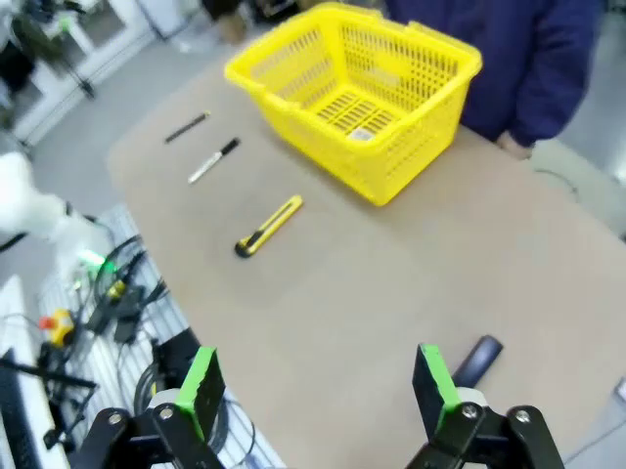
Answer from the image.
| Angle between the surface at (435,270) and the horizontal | 0° |
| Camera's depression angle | 57° |
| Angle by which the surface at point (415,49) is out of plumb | 6° |
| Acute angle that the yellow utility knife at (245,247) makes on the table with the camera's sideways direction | 39° |
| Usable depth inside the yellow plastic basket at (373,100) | 0.18 m |
